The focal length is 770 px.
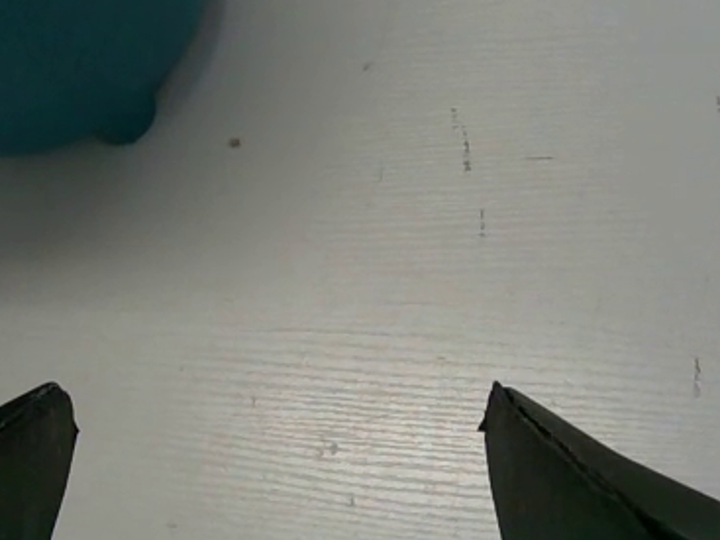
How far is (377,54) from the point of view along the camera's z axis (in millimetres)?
381

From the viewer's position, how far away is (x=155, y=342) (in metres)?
0.347

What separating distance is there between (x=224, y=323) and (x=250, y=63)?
138 millimetres

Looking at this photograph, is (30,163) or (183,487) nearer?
(183,487)

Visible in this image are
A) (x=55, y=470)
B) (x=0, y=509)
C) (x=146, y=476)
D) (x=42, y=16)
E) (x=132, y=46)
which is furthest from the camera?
(x=132, y=46)

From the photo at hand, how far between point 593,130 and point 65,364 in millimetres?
261

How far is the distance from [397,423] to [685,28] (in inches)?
8.49

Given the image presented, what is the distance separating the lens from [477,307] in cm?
32.4

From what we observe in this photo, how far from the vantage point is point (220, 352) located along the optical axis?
339 millimetres

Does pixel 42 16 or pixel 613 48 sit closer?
pixel 42 16

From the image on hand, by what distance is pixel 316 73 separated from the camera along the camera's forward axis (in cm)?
38.4

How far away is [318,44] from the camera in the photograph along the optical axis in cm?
39.0

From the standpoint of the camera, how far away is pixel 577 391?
0.303 m

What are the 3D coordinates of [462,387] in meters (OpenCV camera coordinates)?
(0.041, 0.048, 0.313)

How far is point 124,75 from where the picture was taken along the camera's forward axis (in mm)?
354

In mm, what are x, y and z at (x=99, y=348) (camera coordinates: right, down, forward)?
(-122, 37, 351)

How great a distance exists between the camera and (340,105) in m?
0.374

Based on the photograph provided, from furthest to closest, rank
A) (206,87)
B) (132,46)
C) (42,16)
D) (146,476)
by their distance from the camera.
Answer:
(206,87), (132,46), (146,476), (42,16)

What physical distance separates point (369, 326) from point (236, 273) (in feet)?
0.225

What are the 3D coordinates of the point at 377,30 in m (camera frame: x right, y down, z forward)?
(0.008, -0.117, 0.386)

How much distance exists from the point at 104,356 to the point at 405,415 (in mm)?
143

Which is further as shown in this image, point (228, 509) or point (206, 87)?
point (206, 87)

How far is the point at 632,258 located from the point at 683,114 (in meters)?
0.069
